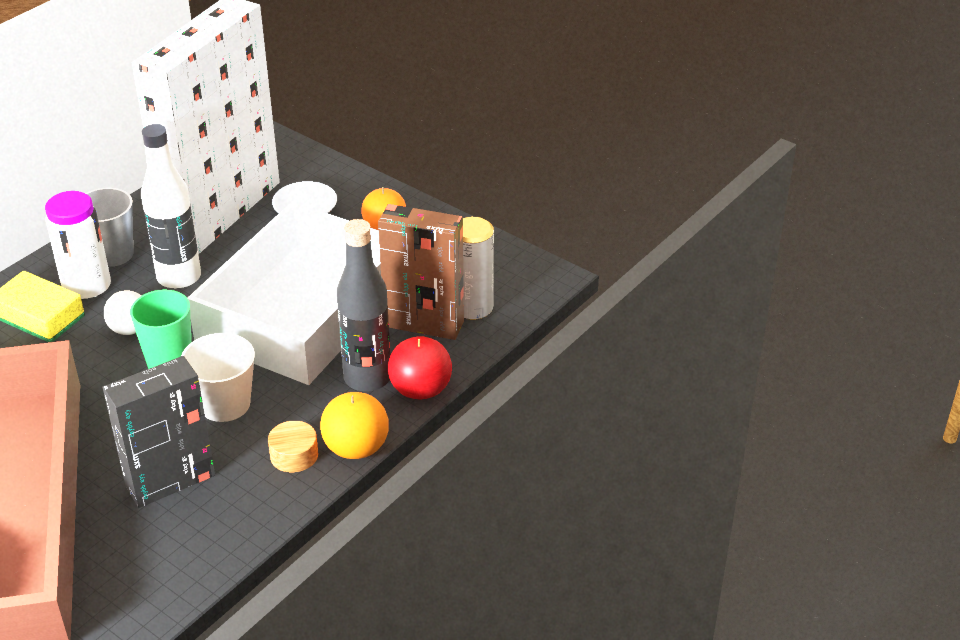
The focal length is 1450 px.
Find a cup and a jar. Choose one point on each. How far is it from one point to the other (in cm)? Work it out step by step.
Cup: at (162, 325), depth ≈ 179.4 cm
Jar: at (77, 243), depth ≈ 186.2 cm
Offset in the image plane ≈ 16.2 cm
Depth offset = 186.2 - 179.4 = 6.8 cm
Total distance = √(offset in the image plane² + depth offset²) = √(16.2² + 6.8²) = 17.6 cm
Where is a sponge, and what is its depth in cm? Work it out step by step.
Position in the image: (39, 306)
Edge pixels: (29, 332), (50, 282)
Apparent size = √((50 - 29)² + (332 - 282)²) = 54 px
Real size ≈ 7.4 cm
Distance = focal length × real size / apparent size = 1450 × 7.4 / 54 = 198.7 cm
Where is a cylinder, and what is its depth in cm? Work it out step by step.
Position in the image: (293, 446)
Edge pixels: (293, 421), (293, 471)
Apparent size = 471 - 421 = 50 px
Real size ≈ 6.0 cm
Distance = focal length × real size / apparent size = 1450 × 6.0 / 50 = 174.0 cm
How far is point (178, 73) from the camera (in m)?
1.831
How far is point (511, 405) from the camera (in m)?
1.347
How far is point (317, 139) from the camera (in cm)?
392.2
